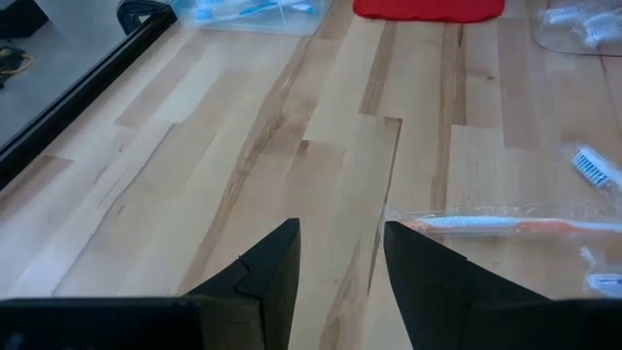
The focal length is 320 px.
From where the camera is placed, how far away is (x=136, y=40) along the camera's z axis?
42.6 cm

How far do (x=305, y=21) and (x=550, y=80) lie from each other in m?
0.294

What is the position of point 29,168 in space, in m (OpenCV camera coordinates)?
(-0.290, -0.009, 0.317)

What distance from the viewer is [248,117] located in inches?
12.81

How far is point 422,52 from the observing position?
14.06 inches

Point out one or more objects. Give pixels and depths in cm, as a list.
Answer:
- orange handle [504,226]: 22.0 cm

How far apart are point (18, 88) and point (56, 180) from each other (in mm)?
2471

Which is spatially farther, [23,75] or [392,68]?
[23,75]

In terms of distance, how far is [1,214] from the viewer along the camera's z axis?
0.285 m

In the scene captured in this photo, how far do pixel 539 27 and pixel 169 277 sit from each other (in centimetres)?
45.7

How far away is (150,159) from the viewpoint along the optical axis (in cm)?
30.5

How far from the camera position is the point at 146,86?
381 mm

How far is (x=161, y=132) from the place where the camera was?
12.89 inches

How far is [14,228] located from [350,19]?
428 mm

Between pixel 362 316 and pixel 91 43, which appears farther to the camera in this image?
pixel 91 43

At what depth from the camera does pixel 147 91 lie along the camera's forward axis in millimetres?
373

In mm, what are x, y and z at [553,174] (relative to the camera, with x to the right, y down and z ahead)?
(187, -3, 244)

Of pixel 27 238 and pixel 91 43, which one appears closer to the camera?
pixel 27 238
